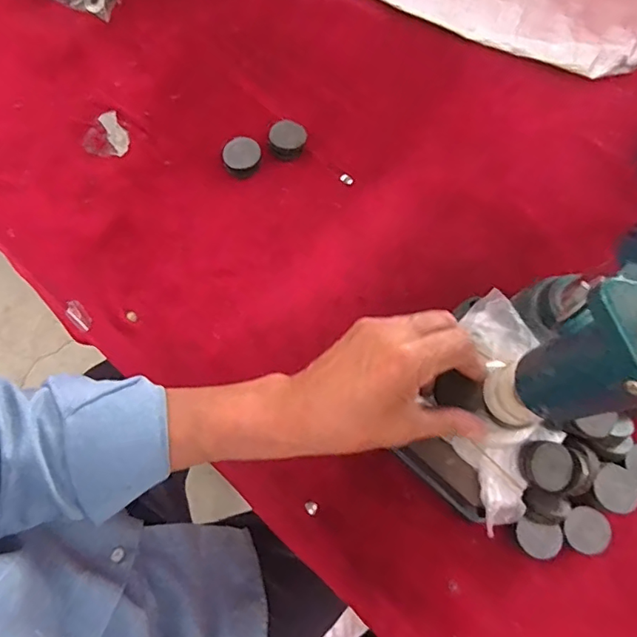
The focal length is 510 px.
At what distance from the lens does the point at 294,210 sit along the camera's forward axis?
0.452m

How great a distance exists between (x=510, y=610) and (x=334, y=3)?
21.77 inches

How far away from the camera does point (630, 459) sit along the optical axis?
0.417m

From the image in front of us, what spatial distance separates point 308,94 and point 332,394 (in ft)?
1.031

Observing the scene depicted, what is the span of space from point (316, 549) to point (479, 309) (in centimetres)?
21.6

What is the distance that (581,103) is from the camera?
517 millimetres

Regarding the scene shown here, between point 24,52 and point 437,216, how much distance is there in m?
0.415

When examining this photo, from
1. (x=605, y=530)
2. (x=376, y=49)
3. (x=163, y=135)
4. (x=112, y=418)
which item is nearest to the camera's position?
(x=112, y=418)

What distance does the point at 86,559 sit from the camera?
39.6cm

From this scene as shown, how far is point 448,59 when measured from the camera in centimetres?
51.4

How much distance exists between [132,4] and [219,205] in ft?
0.791

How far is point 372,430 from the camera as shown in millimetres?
315

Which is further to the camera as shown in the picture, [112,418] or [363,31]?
[363,31]

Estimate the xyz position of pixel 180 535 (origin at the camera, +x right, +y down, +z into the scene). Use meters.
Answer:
(-0.141, 0.218, 0.499)

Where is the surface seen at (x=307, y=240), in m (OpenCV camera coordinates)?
(-0.012, -0.067, 0.448)

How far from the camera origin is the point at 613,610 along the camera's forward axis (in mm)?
390

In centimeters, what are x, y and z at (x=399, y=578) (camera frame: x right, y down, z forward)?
(5.6, 19.0, 38.0)

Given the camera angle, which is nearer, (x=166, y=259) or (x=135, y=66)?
(x=166, y=259)

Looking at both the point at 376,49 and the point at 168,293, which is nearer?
the point at 168,293

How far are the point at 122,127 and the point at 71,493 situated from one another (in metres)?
0.326

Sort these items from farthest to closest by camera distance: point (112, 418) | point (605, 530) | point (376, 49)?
point (376, 49)
point (605, 530)
point (112, 418)

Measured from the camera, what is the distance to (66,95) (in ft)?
1.474

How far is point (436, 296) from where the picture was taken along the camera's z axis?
1.502ft
